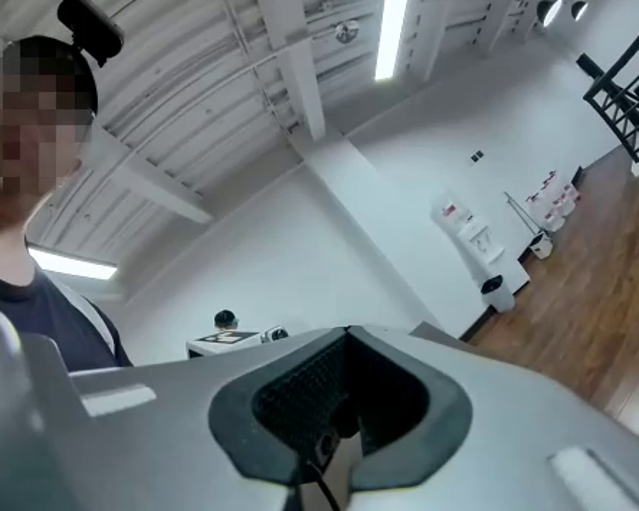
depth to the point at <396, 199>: 2.0 metres
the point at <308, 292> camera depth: 2.3 metres
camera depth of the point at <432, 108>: 2.3 metres
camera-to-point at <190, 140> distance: 1.7 metres
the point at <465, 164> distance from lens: 2.1 metres
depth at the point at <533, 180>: 1.9 metres
